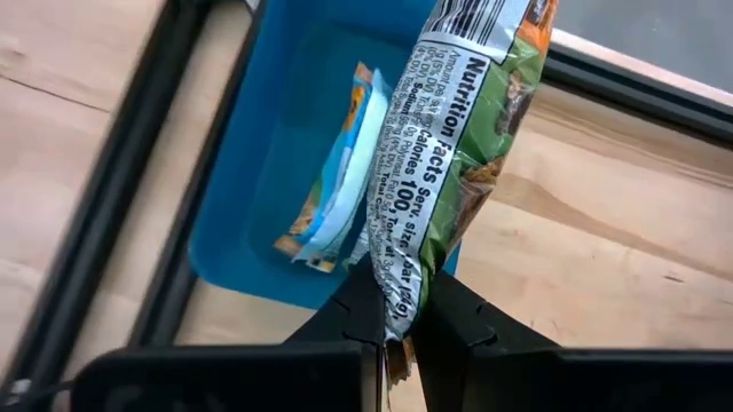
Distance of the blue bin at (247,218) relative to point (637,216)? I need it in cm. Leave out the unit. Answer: 27.9
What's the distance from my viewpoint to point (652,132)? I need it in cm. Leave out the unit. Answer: 27.8
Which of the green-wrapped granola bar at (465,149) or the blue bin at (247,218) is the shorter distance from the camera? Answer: green-wrapped granola bar
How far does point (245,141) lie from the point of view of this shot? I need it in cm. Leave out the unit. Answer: 21.2
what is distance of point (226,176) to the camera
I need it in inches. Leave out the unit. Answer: 7.8
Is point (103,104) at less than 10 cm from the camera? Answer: no
